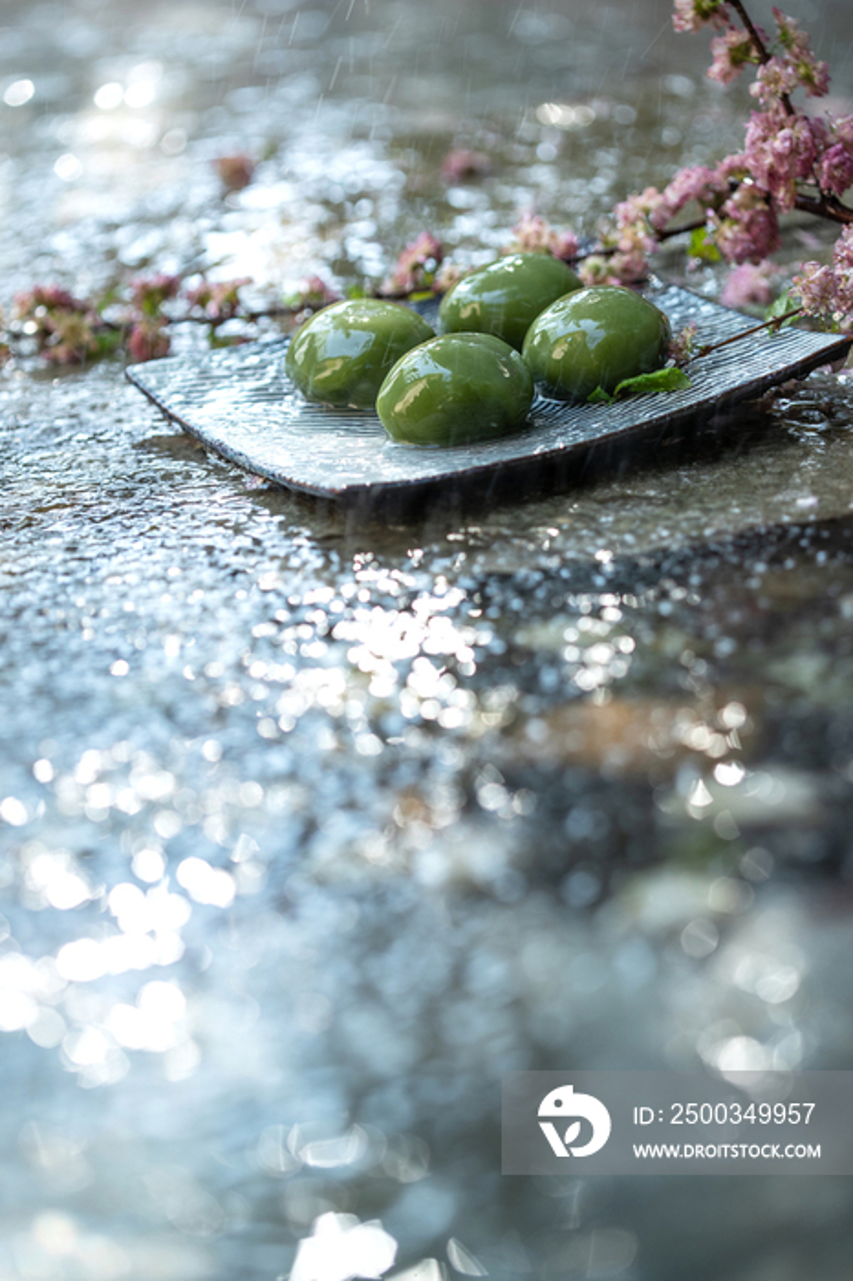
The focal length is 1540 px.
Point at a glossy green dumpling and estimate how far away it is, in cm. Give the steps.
Pixel: (456, 392)
Endpoints: (376, 407), (529, 377)
Size in pixels = sqrt((529 - 376)^2 + (407 - 377)^2) = 156 px
Actual size ≈ 5.3 cm
Distance = focal length * actual size / size in pixels = 1540 * 5.3 / 156 = 52.3 cm
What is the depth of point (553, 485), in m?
0.52
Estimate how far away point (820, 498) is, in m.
0.50
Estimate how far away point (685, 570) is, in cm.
47.1
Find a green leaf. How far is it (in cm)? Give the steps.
Pixel: (654, 383)
Endpoints: (614, 392), (687, 377)
Size in pixels = sqrt((687 - 614)^2 + (392 - 377)^2) = 75 px
Actual size ≈ 2.6 cm
Distance = focal length * actual size / size in pixels = 1540 * 2.6 / 75 = 53.4 cm
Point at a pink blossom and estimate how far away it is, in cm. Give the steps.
Pixel: (780, 152)
Endpoints: (777, 110), (786, 207)
Size in pixels = sqrt((786 - 777)^2 + (207 - 110)^2) = 97 px
Actual size ≈ 3.7 cm
Distance = focal length * actual size / size in pixels = 1540 * 3.7 / 97 = 58.7 cm
